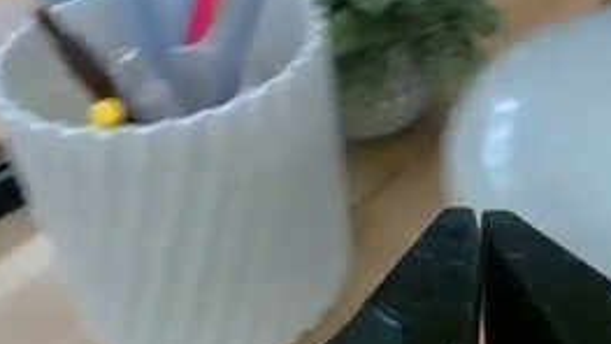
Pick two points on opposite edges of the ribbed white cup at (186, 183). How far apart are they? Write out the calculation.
True span ~ 10.8 cm
Opposite edges: (36, 222), (340, 145)
Apparent span = sqrt((340 - 36)**2 + (222 - 145)**2) = 314 px
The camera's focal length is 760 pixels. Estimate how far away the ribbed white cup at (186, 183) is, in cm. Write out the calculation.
Distance from the camera = focal length * true span / apparent span = 760 * 10.8 / 314 = 26.1 cm
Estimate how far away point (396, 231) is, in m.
0.354
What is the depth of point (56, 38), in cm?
26.0
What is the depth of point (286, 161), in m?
0.253
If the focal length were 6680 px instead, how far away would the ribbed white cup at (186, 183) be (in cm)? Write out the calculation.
Distance from the camera = focal length * true span / apparent span = 6680 * 10.8 / 314 = 229.8 cm
